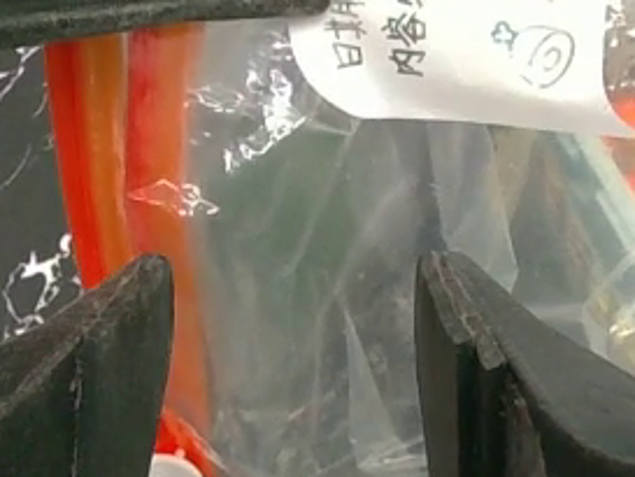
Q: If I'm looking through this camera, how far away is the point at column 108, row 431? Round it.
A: 4 in
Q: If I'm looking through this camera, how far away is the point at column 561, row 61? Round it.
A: 5 in
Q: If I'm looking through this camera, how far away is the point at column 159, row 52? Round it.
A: 5 in
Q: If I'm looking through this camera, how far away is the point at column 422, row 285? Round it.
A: 6 in
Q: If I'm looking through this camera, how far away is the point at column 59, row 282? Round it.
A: 18 in
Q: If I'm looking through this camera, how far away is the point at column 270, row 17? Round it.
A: 5 in
